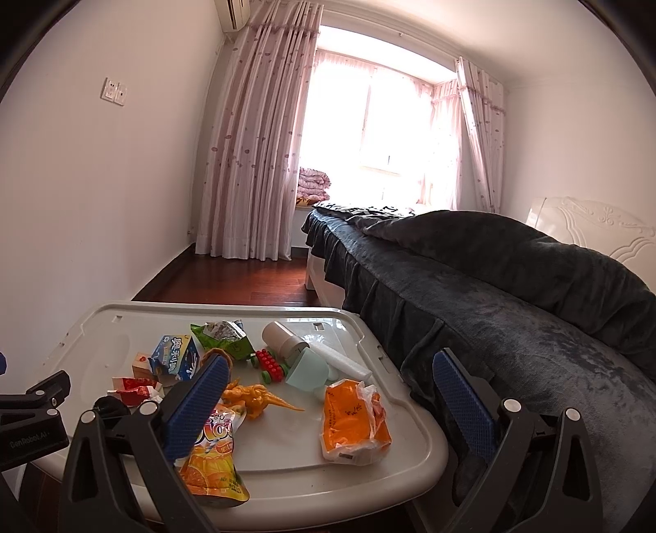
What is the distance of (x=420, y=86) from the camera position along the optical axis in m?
2.281

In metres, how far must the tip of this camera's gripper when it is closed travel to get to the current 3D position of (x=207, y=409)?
0.070

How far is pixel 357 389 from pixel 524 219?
290.6 centimetres

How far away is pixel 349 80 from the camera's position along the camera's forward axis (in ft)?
6.656

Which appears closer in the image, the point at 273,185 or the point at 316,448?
the point at 316,448

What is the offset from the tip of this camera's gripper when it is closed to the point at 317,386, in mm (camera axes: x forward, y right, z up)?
(214, -21, -109)

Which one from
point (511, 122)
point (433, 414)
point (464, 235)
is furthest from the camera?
point (511, 122)

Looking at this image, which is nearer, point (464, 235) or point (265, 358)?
point (265, 358)

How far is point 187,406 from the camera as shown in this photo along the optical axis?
0.222ft

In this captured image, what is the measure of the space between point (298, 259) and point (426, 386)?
6.429 ft

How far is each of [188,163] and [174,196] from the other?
338mm

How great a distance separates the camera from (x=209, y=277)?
157.7cm

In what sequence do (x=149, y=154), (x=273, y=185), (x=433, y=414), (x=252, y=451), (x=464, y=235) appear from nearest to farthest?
(x=252, y=451) → (x=433, y=414) → (x=464, y=235) → (x=149, y=154) → (x=273, y=185)

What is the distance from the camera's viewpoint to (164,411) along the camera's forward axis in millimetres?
61

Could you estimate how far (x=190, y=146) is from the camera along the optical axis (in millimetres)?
1463

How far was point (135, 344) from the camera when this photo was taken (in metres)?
0.350

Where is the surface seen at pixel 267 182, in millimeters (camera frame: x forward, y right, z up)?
(1814, -494, 798)

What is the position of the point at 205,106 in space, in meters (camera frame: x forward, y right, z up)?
(1.477, -1.019, 1.445)

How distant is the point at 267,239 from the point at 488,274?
5.897ft

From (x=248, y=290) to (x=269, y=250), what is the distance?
629 mm

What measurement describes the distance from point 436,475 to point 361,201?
2.554m

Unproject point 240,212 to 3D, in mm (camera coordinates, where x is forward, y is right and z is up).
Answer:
(1847, -713, 571)

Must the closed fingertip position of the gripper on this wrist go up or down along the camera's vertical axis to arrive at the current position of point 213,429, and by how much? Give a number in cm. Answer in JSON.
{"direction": "down", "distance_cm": 11.1}

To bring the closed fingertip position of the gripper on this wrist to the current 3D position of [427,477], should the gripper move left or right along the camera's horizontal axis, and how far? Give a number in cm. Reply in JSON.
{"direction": "right", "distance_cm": 11.2}

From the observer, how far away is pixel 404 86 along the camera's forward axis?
223.7 centimetres

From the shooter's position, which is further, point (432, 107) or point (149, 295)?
point (432, 107)

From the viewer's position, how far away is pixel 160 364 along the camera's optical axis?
0.286m
